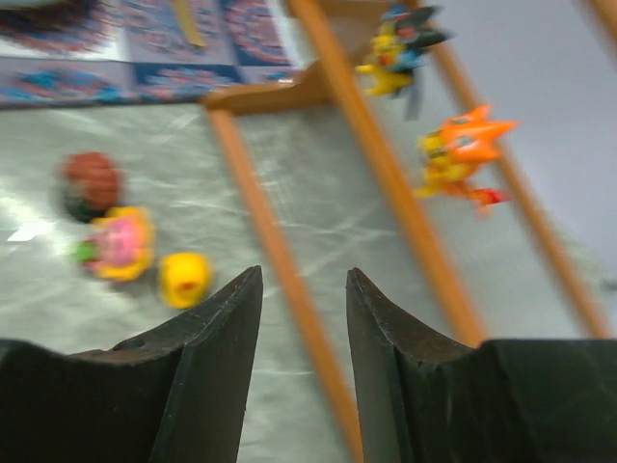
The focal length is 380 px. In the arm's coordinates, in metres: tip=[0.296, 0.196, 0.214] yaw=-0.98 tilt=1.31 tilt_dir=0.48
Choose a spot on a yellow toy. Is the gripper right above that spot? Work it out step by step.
Yellow toy: pixel (187, 274)
Going straight down, the gripper lands at: (221, 340)
Gap right in the picture ≈ -0.038 m
Gap up in the picture ≈ 0.038 m
Picture right, in the arm's axes = (cos(yaw), sin(yaw)) = (cos(-0.98), sin(-0.98)) = (0.557, -0.830)
Picture up, in the arm's axes = (-sin(yaw), cos(yaw)) = (0.830, 0.557)
Move = gap right × picture right + gap up × picture up = -0.038 × (0.557, -0.830) + 0.038 × (0.830, 0.557) = (0.010, 0.053) m
New position = tip + move = (0.296, 0.196) + (0.010, 0.053) = (0.306, 0.249) m
Length of the move = √(0.010² + 0.053²) = 0.054 m
Lined up (within 0.02 m)? 0.054 ≥ 0.02, so no
